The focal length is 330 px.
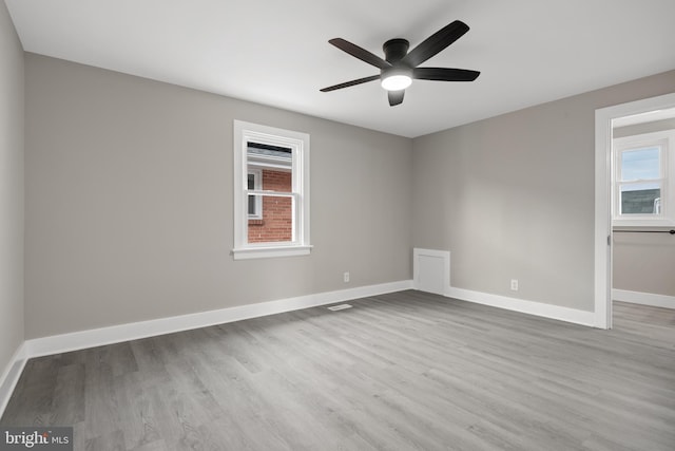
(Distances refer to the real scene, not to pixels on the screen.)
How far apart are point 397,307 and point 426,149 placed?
8.73 feet

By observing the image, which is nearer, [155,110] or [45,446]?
[45,446]

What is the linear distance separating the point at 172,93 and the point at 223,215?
4.46 feet

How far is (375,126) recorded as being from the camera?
500 cm

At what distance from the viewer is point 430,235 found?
5.41 m

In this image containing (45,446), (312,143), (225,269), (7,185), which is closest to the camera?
(45,446)

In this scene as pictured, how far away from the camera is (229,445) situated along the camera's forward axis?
5.59 feet

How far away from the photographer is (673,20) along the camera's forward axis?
237 cm

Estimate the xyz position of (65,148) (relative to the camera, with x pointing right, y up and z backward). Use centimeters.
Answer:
(-238, 67, -292)

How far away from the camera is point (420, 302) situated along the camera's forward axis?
4.70 m

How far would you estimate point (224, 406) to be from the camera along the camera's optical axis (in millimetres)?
2068

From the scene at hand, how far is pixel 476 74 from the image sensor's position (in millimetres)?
2488

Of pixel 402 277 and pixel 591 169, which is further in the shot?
pixel 402 277

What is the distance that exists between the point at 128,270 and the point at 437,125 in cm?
435

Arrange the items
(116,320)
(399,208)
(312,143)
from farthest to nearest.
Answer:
(399,208) > (312,143) > (116,320)

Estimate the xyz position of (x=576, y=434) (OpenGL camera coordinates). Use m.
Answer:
(1.28, -1.12, -1.78)

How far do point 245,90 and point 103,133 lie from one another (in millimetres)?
1415

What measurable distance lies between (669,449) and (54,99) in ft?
15.8

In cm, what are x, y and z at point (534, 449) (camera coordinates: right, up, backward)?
(98, -111, -166)

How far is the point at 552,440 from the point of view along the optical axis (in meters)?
1.73

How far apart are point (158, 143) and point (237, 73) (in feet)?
3.49

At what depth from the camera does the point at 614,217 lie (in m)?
5.02

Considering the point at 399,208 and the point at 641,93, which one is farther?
the point at 399,208
